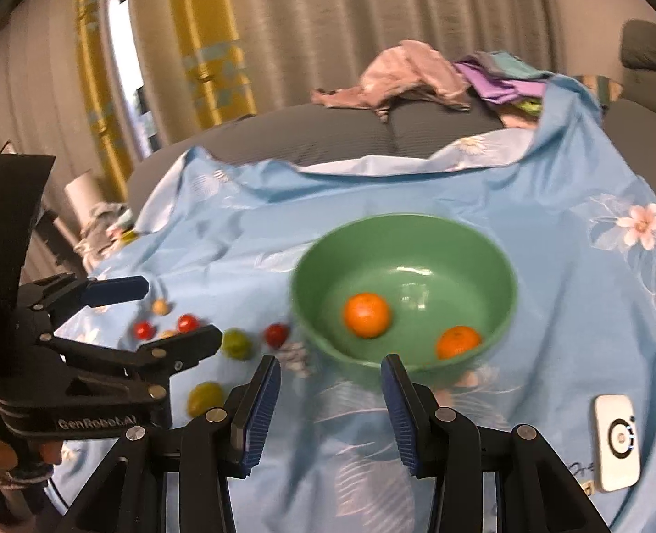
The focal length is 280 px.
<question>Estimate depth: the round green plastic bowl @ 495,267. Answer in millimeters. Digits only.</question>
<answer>246</answer>
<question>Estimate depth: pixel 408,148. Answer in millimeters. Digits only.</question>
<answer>578</answer>
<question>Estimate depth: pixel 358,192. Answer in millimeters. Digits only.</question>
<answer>581</answer>
